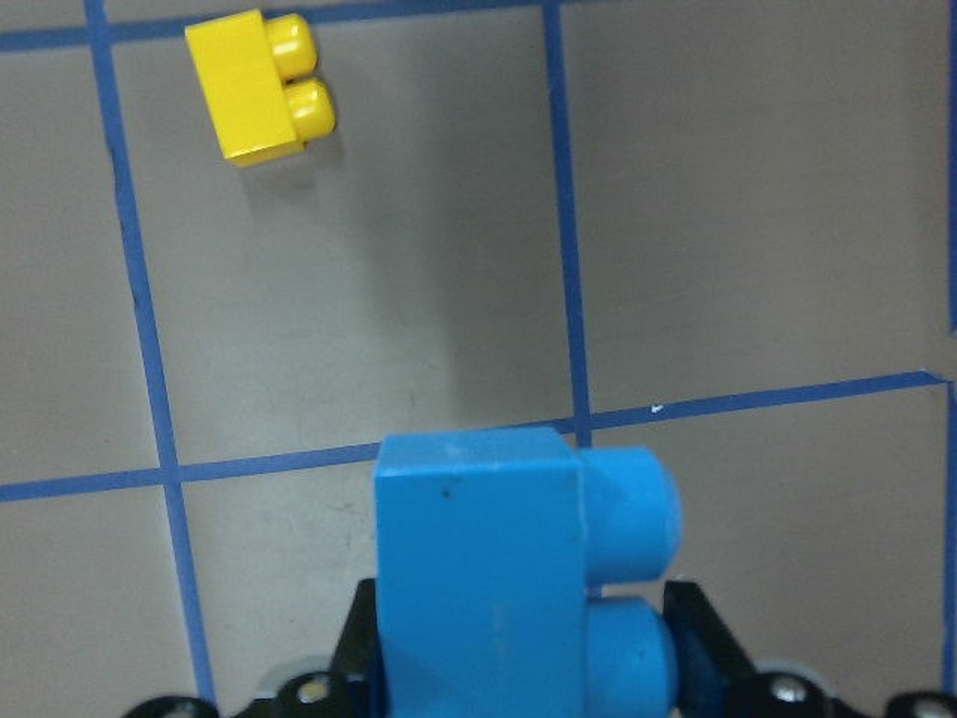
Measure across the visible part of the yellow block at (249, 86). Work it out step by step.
Real size ≈ 5.8 cm
Opposite edges: (205, 100), (316, 67)
Size in the image = sqrt((316 - 205)^2 + (100 - 67)^2) = 116 px
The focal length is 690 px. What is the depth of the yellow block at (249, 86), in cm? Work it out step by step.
Depth = focal length * real size / size in the image = 690 * 5.8 / 116 = 34.5 cm
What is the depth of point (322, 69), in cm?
37.6
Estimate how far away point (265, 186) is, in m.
0.38
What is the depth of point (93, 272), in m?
0.38
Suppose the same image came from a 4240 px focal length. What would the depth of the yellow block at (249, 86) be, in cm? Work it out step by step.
Depth = focal length * real size / size in the image = 4240 * 5.8 / 116 = 212.0 cm
